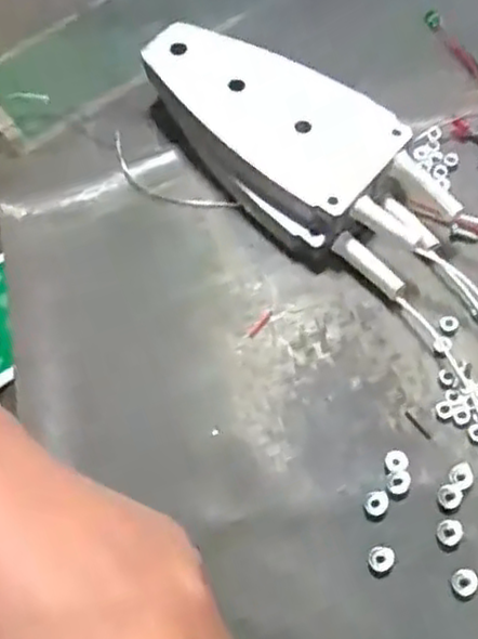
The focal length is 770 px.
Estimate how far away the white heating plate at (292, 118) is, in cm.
35.6
